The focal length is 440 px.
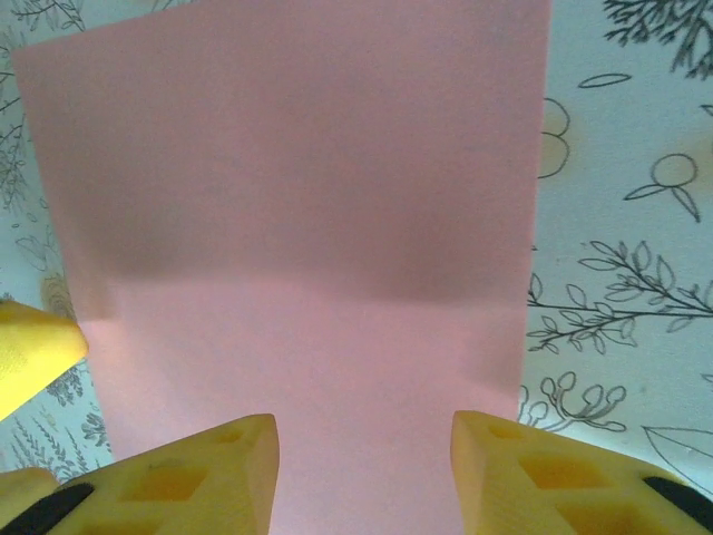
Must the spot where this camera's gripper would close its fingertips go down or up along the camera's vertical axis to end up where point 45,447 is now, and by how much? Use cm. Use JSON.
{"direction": "down", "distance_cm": 7.9}

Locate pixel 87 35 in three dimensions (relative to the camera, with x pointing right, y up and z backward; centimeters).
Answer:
(-8.9, 7.6, -14.1)

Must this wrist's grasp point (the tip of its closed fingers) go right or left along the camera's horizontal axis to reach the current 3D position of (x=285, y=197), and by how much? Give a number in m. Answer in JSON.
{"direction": "left", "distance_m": 0.021}

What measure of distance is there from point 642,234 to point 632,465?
1.57 inches

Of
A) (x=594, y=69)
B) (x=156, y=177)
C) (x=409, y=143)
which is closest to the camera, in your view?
(x=594, y=69)

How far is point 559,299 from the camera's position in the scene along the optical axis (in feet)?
0.29

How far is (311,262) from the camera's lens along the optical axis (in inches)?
4.74

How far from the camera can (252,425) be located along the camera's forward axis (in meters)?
0.08

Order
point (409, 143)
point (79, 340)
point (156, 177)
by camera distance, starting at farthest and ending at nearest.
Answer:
point (79, 340) → point (156, 177) → point (409, 143)

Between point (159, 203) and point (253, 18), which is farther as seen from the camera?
point (159, 203)

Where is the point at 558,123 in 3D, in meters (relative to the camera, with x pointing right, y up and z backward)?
(0.037, 0.027, -0.081)

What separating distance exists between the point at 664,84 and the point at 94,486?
109mm

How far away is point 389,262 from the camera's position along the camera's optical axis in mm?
108

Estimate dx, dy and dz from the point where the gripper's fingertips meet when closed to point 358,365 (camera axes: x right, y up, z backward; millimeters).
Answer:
(-2, 8, -29)

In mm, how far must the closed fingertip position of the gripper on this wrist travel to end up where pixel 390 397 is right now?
28

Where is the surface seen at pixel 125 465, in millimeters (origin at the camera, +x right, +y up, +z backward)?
(-37, -31, -68)

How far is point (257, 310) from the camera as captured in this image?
0.448ft

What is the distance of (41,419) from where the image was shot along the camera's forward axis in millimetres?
261

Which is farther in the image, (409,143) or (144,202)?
(144,202)

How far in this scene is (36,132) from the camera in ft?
0.57

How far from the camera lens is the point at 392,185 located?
10.1 centimetres

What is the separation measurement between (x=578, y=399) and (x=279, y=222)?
0.09 m

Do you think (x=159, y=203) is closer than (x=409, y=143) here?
No

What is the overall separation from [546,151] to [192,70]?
0.10 meters

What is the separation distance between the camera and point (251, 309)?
0.14 meters

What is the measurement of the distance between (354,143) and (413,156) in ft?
0.05

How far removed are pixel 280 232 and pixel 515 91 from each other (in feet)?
0.23
